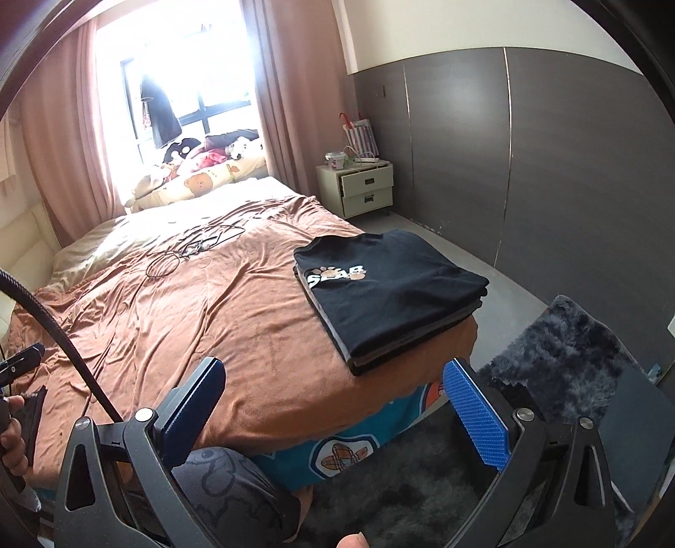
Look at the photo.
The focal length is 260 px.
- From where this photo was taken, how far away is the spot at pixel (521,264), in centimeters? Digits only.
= 131.9
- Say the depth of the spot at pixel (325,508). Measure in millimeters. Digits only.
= 545
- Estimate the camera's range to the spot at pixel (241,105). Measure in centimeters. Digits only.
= 184.2
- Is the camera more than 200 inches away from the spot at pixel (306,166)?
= no
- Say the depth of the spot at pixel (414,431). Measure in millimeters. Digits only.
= 723
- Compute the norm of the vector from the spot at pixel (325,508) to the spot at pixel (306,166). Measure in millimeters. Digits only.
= 2069
